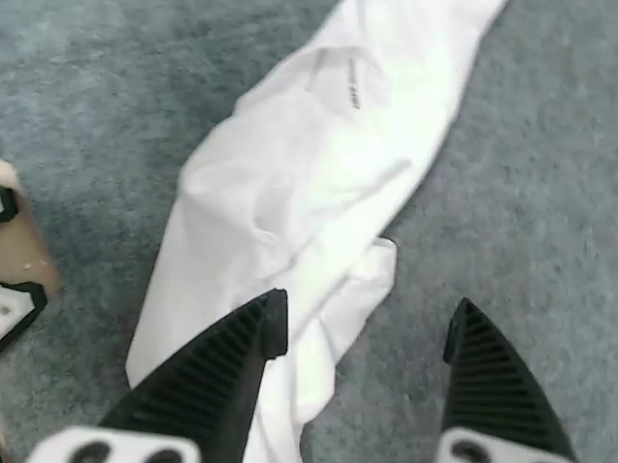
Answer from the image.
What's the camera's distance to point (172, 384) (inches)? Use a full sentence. Seen from the camera, point (172, 384) lies at a depth of 3.6in.
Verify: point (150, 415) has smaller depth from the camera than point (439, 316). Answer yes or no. Yes.
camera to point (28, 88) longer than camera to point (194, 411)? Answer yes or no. Yes.
